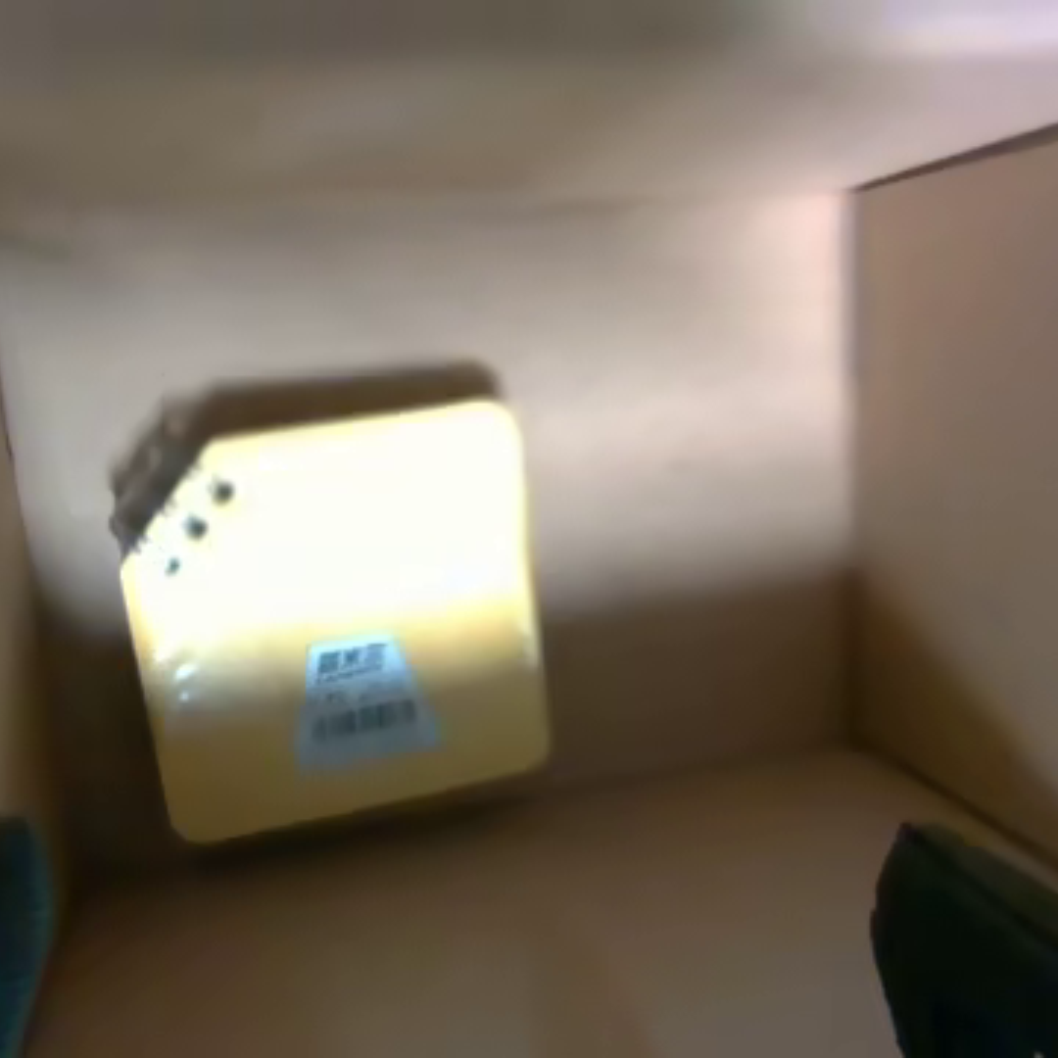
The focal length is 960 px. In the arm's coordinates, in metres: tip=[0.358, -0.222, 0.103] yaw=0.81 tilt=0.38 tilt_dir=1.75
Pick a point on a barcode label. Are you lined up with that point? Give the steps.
Barcode label: at (365, 706)
Spot straight below the gripper: (333, 625)
Error right in the picture ~ 0.007 m
Error up in the picture ~ -0.017 m
Picture right, in the arm's axes = (cos(yaw), sin(yaw)) = (cos(0.81), sin(0.81)) = (0.689, 0.724)
Picture up, in the arm's axes = (-sin(yaw), cos(yaw)) = (-0.724, 0.689)
Move = error right * picture right + error up * picture up = 0.007 * (0.689, 0.724) + (-0.017) * (-0.724, 0.689) = (0.017, -0.007) m
Target = tip + move = (0.358, -0.222) + (0.017, -0.007) = (0.375, -0.229) m
Distance to move = sqrt(0.017**2 + (-0.007)**2) = 0.018 m
Lined up (within 0.02 m)? 0.018 < 0.02, so yes
